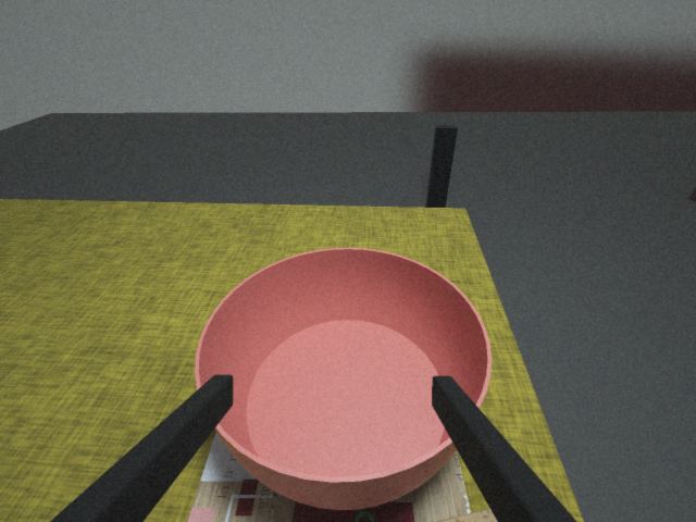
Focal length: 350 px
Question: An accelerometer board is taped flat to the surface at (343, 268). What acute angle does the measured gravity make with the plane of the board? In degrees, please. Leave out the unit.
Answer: 4

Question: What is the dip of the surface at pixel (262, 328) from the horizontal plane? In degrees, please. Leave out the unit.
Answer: 74

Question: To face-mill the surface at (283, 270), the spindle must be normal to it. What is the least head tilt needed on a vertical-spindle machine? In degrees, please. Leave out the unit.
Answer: 89

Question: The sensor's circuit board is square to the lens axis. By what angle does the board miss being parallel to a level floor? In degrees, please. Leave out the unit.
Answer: 53

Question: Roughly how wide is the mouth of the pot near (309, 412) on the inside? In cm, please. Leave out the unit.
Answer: 23.5

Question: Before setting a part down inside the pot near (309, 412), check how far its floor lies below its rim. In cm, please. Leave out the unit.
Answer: 9.4

